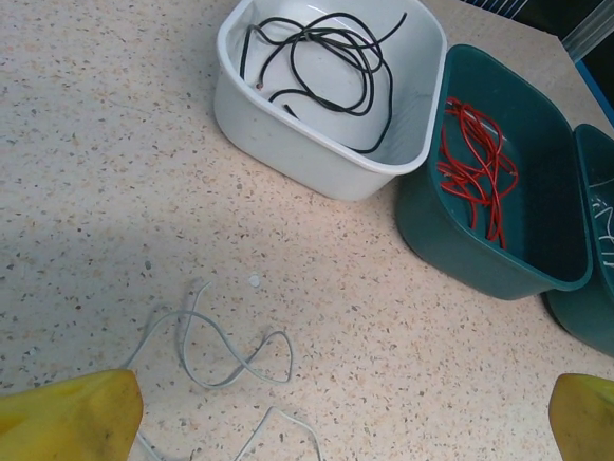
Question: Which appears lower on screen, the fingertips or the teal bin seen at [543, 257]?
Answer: the fingertips

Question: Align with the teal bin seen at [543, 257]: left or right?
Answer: right

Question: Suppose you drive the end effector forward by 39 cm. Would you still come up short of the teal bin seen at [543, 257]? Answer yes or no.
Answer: no

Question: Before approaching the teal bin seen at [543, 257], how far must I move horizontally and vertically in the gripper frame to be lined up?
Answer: 18.0 cm right / 10.7 cm down

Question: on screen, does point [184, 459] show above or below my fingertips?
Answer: below

